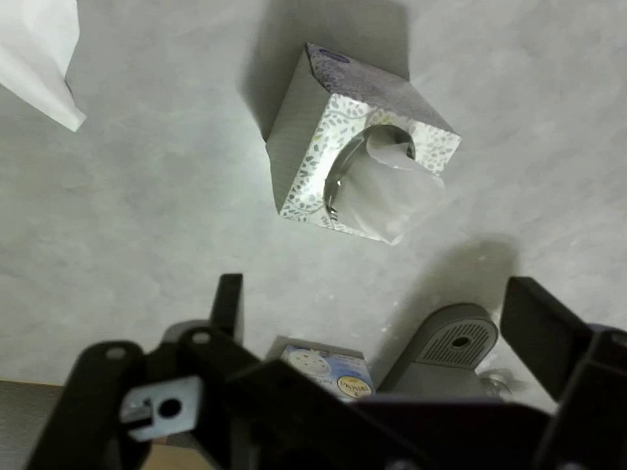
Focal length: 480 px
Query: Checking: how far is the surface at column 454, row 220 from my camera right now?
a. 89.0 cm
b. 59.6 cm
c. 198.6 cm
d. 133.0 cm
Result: b
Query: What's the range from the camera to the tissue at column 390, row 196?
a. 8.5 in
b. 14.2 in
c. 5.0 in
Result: b
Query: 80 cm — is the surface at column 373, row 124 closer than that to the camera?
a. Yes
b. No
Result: a
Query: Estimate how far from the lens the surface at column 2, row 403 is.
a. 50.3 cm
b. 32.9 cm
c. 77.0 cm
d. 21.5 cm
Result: c
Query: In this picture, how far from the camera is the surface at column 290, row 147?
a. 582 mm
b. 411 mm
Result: b
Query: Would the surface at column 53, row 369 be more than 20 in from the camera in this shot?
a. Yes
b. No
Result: a
